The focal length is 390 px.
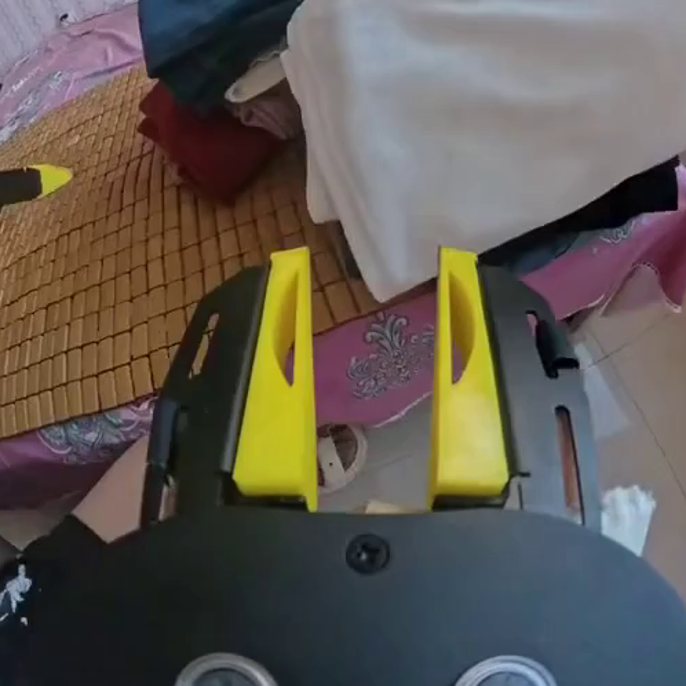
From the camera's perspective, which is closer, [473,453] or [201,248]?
[473,453]

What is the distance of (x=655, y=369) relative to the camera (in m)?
0.99

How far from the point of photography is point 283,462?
6.9cm

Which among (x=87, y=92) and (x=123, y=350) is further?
(x=87, y=92)

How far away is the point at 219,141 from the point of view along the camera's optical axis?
1.470ft

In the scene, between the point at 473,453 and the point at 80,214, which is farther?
the point at 80,214

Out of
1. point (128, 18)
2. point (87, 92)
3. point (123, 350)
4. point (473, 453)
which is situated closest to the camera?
point (473, 453)

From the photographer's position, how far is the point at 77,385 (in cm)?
42.5

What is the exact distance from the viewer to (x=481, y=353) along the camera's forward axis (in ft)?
0.27

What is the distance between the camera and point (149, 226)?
19.28 inches

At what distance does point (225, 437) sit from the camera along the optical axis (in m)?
0.07

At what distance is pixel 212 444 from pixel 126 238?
52.8 cm

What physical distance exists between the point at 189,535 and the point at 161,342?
1.335 ft

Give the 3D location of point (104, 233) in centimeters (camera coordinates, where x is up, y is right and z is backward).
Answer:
(14.5, -36.1, -50.3)

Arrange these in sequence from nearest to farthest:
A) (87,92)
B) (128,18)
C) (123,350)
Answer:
(123,350)
(87,92)
(128,18)

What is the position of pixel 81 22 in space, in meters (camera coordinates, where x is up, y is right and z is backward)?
(1.346, -1.242, -1.110)

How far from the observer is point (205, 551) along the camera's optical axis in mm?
53

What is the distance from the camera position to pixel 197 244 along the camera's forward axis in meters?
0.46

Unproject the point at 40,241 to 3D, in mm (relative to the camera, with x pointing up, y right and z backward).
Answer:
(140, -519, -531)

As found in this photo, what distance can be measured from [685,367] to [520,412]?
1.40 meters

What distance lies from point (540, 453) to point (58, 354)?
0.55 meters

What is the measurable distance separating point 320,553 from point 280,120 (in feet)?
1.70

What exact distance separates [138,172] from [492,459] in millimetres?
673
